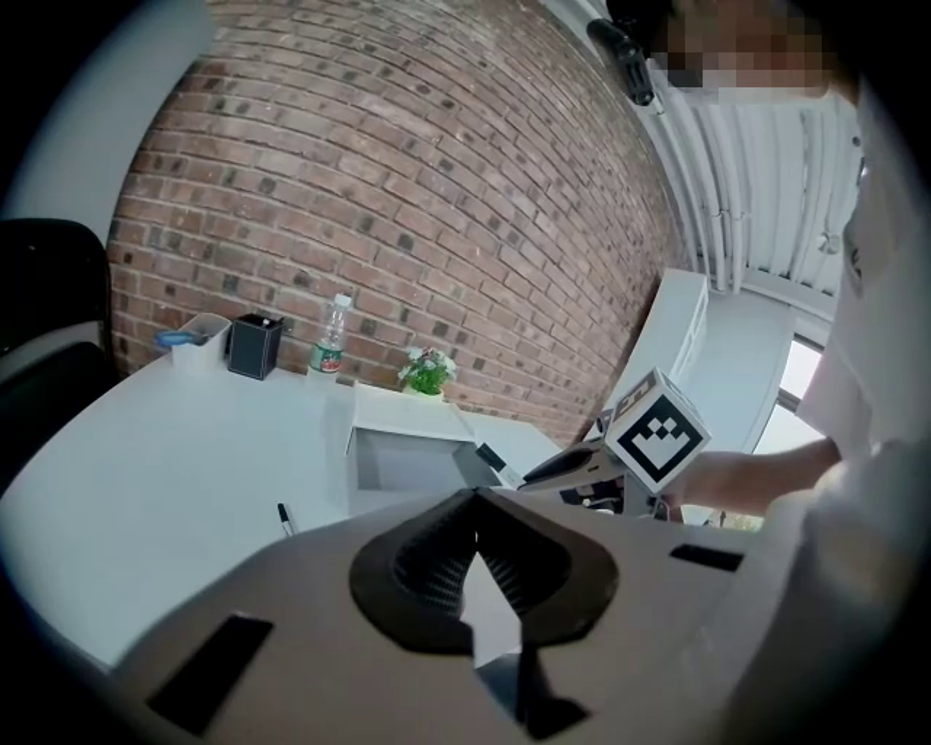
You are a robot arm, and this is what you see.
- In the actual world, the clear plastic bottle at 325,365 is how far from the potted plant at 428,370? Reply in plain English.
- I'd say 0.237 meters.
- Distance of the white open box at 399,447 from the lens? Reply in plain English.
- Approximately 0.389 meters.
